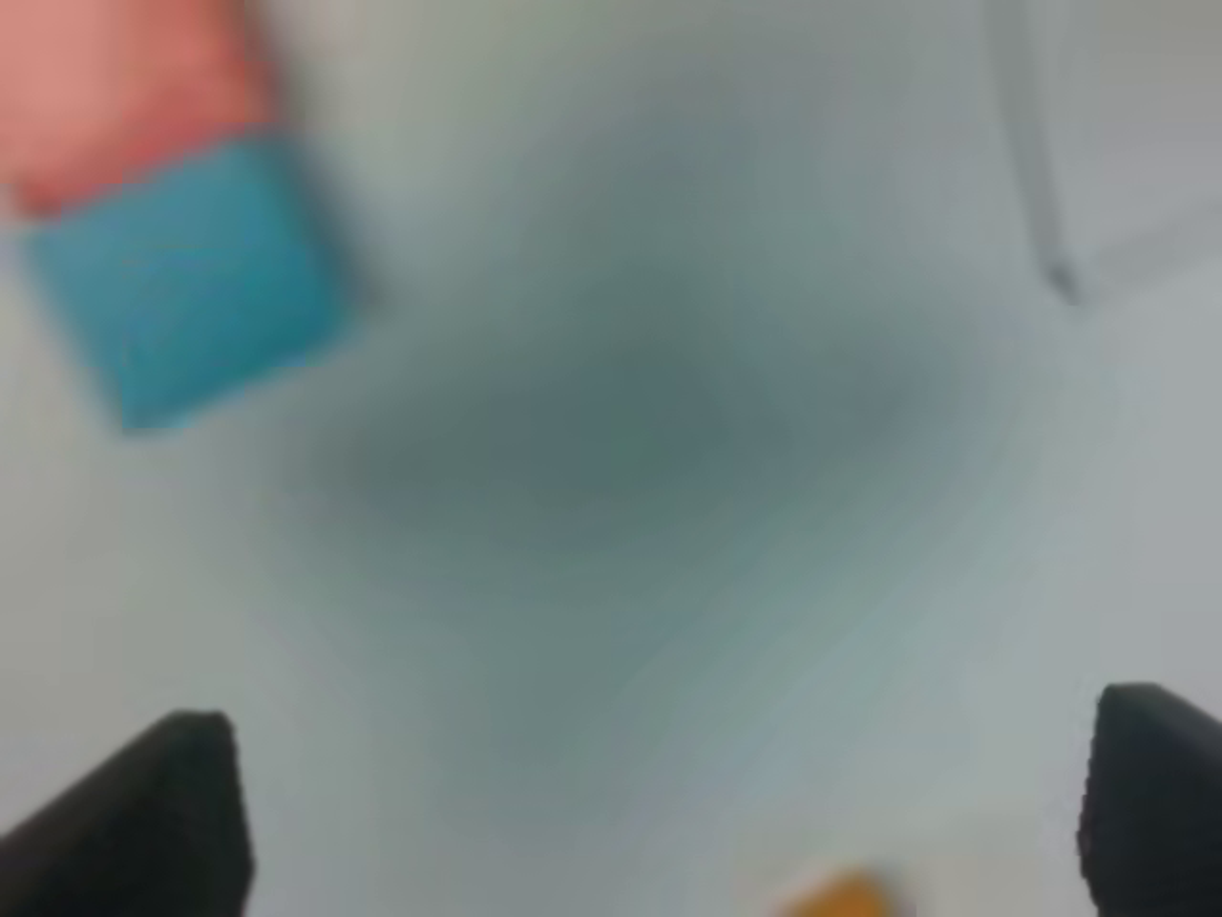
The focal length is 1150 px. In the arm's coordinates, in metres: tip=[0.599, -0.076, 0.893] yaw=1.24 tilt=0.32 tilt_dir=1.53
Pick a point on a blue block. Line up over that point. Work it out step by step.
Blue block: at (189, 277)
Spot straight below the gripper: (437, 431)
Offset right in the picture ≈ -0.045 m
Offset up in the picture ≈ 0.034 m
Picture right, in the arm's axes = (cos(yaw), sin(yaw)) = (cos(1.24), sin(1.24)) = (0.325, 0.946)
Picture up, in the arm's axes = (-sin(yaw), cos(yaw)) = (-0.946, 0.325)
Move = offset right × picture right + offset up × picture up = -0.045 × (0.325, 0.946) + 0.034 × (-0.946, 0.325) = (-0.047, -0.032) m
New position = tip + move = (0.599, -0.076) + (-0.047, -0.032) = (0.552, -0.108) m
Length of the move = √((-0.047)² + (-0.032)²) = 0.057 m
Lined up already (within 0.02 m)? 0.057 ≥ 0.02, so no
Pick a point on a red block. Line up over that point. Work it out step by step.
Red block: at (126, 98)
Spot straight below the gripper: (437, 431)
Offset right in the picture ≈ -0.052 m
Offset up in the picture ≈ 0.067 m
Picture right, in the arm's axes = (cos(yaw), sin(yaw)) = (cos(1.24), sin(1.24)) = (0.325, 0.946)
Picture up, in the arm's axes = (-sin(yaw), cos(yaw)) = (-0.946, 0.325)
Move = offset right × picture right + offset up × picture up = -0.052 × (0.325, 0.946) + 0.067 × (-0.946, 0.325) = (-0.080, -0.027) m
New position = tip + move = (0.599, -0.076) + (-0.080, -0.027) = (0.519, -0.103) m
Length of the move = √((-0.080)² + (-0.027)²) = 0.084 m
Lined up already (within 0.02 m)? 0.084 ≥ 0.02, so no
